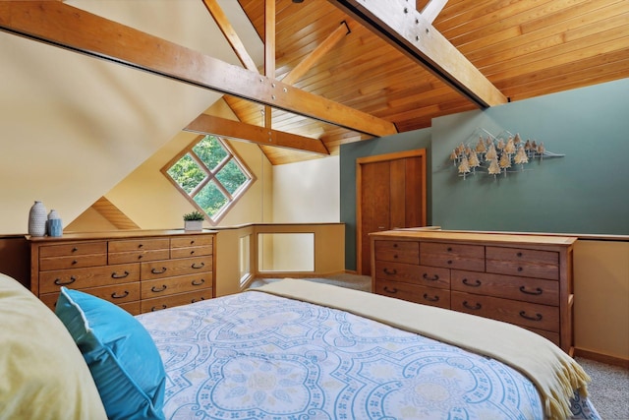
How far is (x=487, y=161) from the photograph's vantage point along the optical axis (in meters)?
3.42

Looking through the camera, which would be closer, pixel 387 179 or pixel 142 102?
pixel 142 102

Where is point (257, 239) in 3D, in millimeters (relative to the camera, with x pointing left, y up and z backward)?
(896, -459, -4859)

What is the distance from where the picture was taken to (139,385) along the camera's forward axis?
2.30 ft

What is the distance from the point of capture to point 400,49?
7.55ft

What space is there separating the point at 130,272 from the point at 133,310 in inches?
13.0

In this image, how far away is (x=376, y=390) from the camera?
83cm

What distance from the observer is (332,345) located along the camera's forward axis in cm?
111

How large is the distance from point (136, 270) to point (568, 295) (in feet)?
10.7

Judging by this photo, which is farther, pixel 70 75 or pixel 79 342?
pixel 70 75

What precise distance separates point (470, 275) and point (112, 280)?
288cm

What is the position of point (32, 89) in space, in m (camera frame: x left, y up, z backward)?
(2.19, 0.94, -2.42)

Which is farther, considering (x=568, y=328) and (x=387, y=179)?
(x=387, y=179)

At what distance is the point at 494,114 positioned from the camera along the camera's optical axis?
3.38 meters

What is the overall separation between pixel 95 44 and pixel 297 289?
2.21 metres

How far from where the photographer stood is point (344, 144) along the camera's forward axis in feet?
18.2

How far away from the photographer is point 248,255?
4.69 meters

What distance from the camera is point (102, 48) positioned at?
2225 millimetres

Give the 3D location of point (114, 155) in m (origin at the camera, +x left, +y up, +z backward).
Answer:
(2.05, 0.55, -3.20)

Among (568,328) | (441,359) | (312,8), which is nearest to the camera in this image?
(441,359)

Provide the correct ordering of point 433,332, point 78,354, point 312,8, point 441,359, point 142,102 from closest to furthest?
point 78,354
point 441,359
point 433,332
point 142,102
point 312,8

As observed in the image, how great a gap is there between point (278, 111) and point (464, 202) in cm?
374

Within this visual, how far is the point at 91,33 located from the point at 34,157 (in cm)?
120
